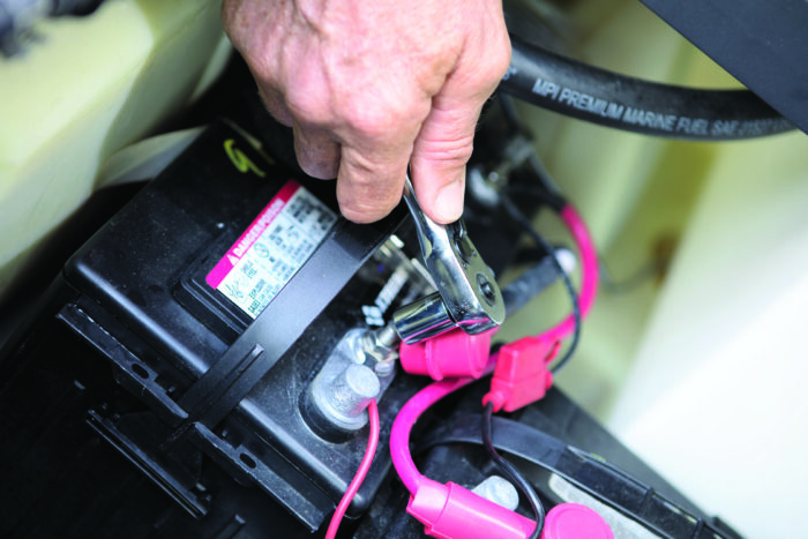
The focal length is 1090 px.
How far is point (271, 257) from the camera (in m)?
0.507
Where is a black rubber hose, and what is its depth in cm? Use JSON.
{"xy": [636, 99], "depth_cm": 54.1}
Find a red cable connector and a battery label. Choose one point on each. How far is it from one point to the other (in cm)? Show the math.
Red cable connector: at (448, 354), depth ≈ 50.3 cm
Battery label: at (272, 248), depth ≈ 50.9 cm
Difference in the image plane ≈ 9.5 cm
Depth difference = 50.9 − 50.3 = 0.6 cm
Total distance = √(difference in the image plane² + depth difference²) = √(9.5² + 0.6²) = 9.5 cm
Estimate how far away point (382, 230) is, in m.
0.495
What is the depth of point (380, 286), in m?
0.539
